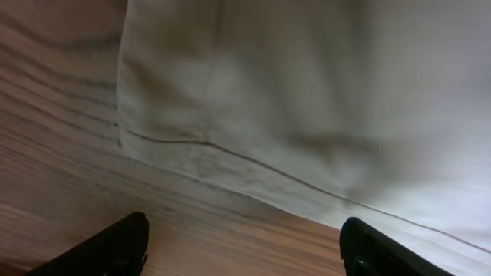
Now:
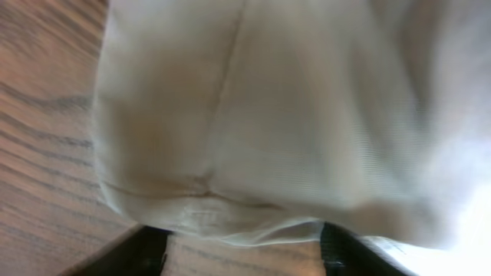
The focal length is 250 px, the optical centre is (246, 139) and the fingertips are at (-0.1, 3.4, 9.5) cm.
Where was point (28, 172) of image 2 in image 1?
[54, 113]
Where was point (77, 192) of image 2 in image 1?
[99, 132]
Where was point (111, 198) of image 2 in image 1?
[130, 142]
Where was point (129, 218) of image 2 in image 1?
[144, 159]
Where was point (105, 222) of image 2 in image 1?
[124, 160]
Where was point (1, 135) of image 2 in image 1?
[28, 77]
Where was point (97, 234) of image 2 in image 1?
[118, 171]
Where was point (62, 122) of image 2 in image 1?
[80, 64]
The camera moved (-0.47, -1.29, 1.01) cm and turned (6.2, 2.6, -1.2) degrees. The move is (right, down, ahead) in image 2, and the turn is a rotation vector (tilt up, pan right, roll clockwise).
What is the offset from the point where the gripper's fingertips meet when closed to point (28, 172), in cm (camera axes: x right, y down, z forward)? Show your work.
In image 1: (54, 113)
Lens distortion: small
With the camera's turn undone = (54, 113) rotated by (-6.2, -2.6, 1.2) degrees = (37, 135)
Shift in y = 135 - 172 = -37 px
Pixels from centre = 135 - 139 = -4 px
Depth = (focal length × move down - pixels from centre × move ahead) / shift = (250 × (-1.29) - (-4) × 1.01) / (-37) = (-322.5 - (-4.04)) / (-37) = -318.46 / (-37) = 8.6 cm
Right of the camera = (x - centre x) × depth / focal length = (28 - 246) × 8.6 / 250 = -7.5 cm
Down from the camera = (y - centre y) × depth / focal length = (172 - 139) × 8.6 / 250 = 1.1 cm
Offset = (right, down, depth) - fingertips = (-7.5, 1.1, 8.6) - (-0.1, 3.4, 9.5) = (-7.4, -2.3, -0.9) cm
Would closing now pinch that exact spot? no
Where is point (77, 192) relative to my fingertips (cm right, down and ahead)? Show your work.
In image 1: (99, 132)
Lens distortion: small
With the camera's turn undone = (99, 132) rotated by (-6.2, -2.6, 1.2) degrees = (83, 156)
Shift in y = 156 - 192 = -36 px
Pixels from centre = 156 - 139 = 17 px
Depth = (focal length × move down - pixels from centre × move ahead) / shift = (250 × (-1.29) - 17 × 1.01) / (-36) = (-322.5 - 17.17) / (-36) = -339.67 / (-36) = 9.4 cm
Right of the camera = (x - centre x) × depth / focal length = (77 - 246) × 9.4 / 250 = -6.4 cm
Down from the camera = (y - centre y) × depth / focal length = (192 - 139) × 9.4 / 250 = 2.0 cm
Offset = (right, down, depth) - fingertips = (-6.4, 2.0, 9.4) - (-0.1, 3.4, 9.5) = (-6.3, -1.4, -0.1) cm
Would closing now pinch that exact spot? no
